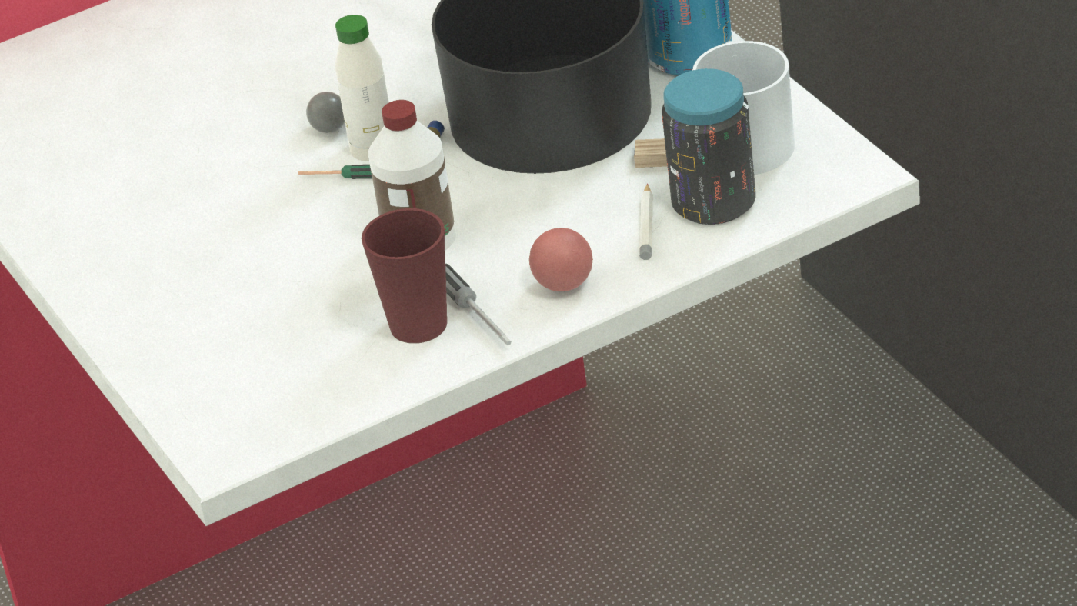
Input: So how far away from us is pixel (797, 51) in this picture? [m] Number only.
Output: 3.87
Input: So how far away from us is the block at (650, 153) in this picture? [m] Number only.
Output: 3.01
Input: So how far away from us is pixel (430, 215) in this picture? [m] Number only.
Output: 2.83
